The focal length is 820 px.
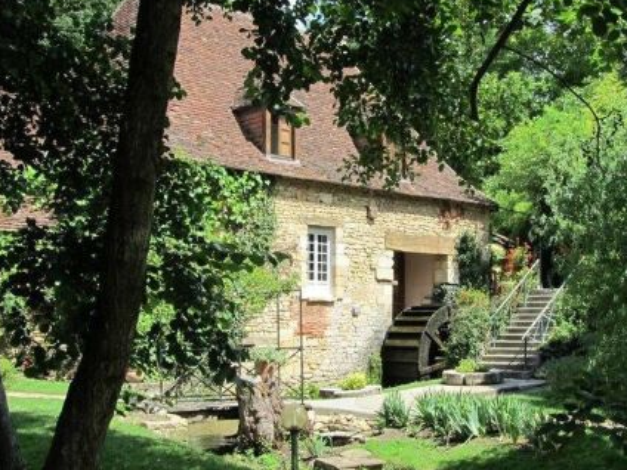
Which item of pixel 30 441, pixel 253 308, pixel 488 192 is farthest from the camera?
pixel 488 192

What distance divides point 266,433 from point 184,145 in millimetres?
6347

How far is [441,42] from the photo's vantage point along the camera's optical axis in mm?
5416

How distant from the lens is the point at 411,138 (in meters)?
5.85

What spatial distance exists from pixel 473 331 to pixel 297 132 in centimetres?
546

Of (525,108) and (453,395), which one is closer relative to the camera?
(453,395)

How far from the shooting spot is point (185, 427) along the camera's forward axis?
1163 cm

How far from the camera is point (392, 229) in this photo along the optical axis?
18093mm

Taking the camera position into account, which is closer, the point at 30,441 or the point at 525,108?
the point at 30,441

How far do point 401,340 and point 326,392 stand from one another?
2846mm

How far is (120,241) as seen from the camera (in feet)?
12.9

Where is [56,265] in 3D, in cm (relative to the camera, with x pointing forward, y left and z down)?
(416, 129, 15)

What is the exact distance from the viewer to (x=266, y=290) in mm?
13930

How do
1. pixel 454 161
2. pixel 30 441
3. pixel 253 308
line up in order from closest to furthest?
pixel 454 161 → pixel 30 441 → pixel 253 308

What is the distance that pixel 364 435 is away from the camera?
10645 mm

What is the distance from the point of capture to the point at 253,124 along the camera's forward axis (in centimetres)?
1597

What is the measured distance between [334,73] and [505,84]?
18699mm

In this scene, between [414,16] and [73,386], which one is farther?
[414,16]

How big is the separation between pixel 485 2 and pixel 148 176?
1.95 m

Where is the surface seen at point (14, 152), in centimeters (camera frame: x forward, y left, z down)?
(503, 181, -49)

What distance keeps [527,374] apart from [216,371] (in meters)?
11.6

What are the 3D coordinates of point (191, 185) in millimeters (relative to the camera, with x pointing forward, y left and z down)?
(4933, 727, -295)

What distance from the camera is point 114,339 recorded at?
156 inches
